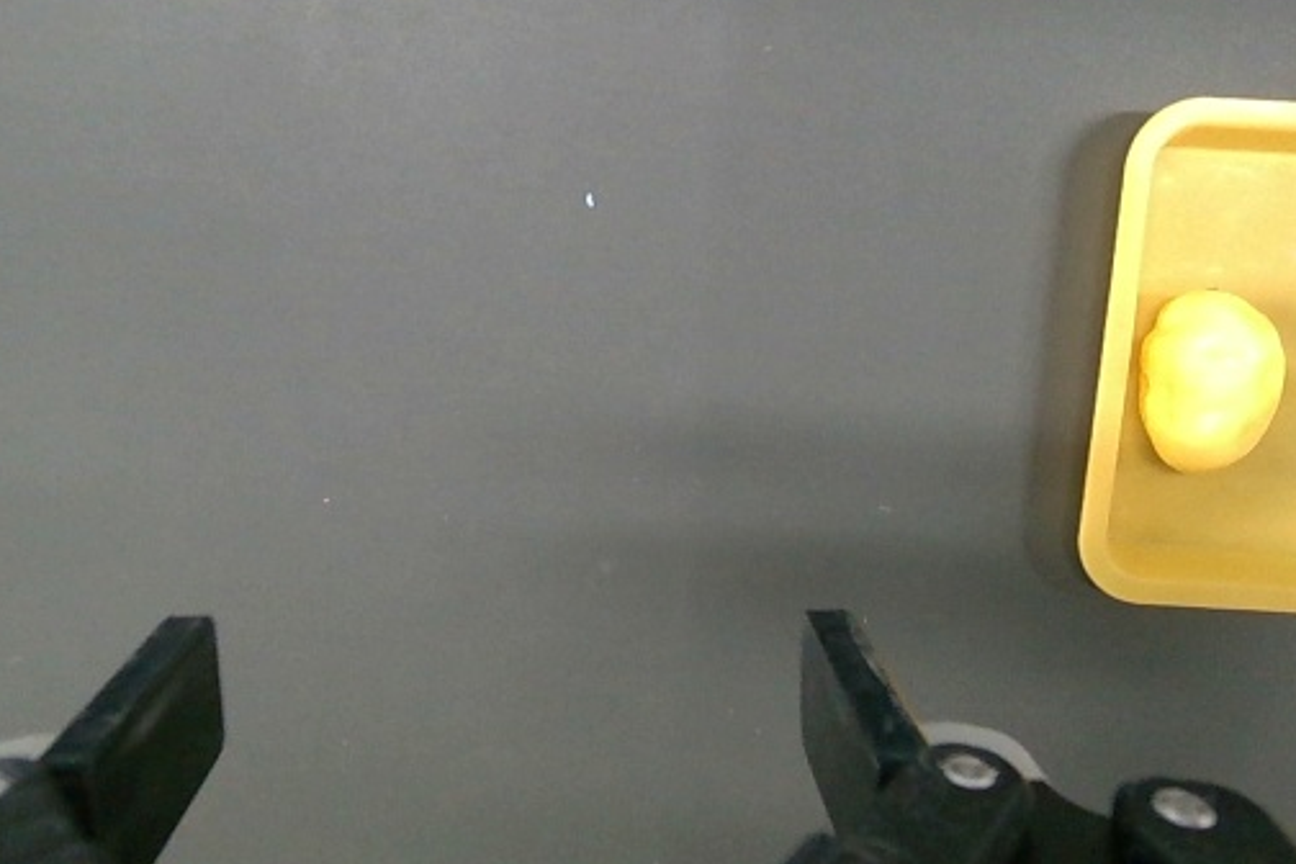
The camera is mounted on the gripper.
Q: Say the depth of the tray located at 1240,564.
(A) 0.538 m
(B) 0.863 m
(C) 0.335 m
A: A
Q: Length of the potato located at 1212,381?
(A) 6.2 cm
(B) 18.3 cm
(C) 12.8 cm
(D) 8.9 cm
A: D
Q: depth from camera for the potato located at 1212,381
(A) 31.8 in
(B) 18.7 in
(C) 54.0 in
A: B
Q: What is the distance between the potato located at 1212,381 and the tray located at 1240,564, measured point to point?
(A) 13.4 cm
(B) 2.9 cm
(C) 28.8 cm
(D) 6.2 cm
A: A
